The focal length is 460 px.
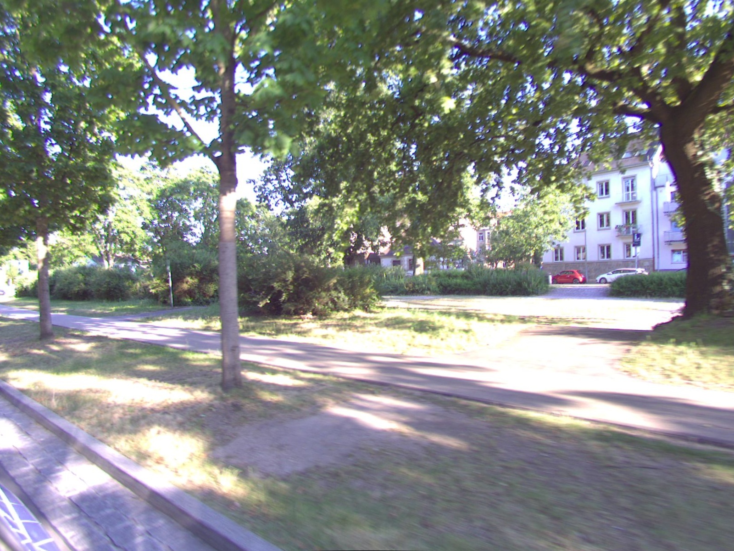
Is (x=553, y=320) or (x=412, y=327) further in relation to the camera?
(x=553, y=320)

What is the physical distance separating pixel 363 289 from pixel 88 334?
24.7ft

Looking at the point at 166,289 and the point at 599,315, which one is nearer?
the point at 599,315

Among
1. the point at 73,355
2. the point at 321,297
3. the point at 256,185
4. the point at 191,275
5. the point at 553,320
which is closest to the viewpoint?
the point at 73,355

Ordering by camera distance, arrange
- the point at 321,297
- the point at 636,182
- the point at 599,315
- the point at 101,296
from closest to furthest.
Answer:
the point at 321,297 → the point at 599,315 → the point at 101,296 → the point at 636,182

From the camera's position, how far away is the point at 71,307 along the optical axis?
88.9 feet

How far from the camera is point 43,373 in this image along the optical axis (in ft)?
24.3

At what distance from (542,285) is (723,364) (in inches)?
906

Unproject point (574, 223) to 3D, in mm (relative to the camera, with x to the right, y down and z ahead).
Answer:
(23340, -5671, 51402)

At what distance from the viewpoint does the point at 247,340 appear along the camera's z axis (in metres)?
10.1

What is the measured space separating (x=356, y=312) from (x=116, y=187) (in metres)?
6.84

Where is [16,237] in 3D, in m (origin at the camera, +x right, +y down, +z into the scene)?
(-11.72, -1.24, 15.36)

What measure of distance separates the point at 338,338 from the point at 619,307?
14.9m

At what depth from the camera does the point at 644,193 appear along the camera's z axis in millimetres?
45717

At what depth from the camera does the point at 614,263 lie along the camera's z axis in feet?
157

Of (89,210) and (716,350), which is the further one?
(89,210)

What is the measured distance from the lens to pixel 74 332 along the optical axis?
13.0 meters

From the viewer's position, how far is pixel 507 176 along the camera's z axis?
13922 mm

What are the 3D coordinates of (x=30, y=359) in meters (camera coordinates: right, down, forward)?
(-6.33, 1.54, 8.66)

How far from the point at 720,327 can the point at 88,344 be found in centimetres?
1217

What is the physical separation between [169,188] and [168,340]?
73536 millimetres

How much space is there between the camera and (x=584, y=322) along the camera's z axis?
1349cm

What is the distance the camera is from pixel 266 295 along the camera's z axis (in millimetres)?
13061
